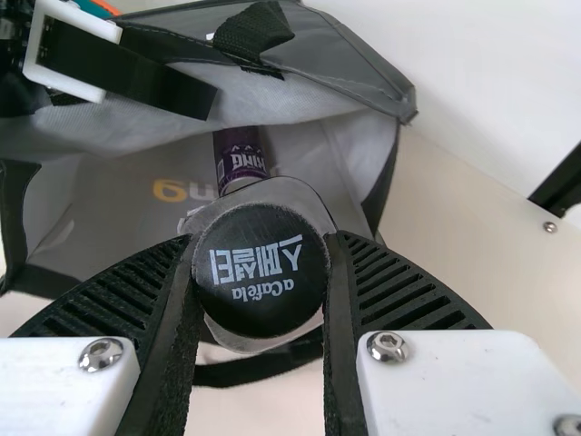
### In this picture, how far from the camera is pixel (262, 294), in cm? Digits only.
9.4

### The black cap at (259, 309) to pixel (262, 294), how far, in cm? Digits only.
0.4

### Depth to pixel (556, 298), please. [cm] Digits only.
35.9

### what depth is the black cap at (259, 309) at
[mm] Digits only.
95

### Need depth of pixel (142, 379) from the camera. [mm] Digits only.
65

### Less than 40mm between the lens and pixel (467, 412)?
No.

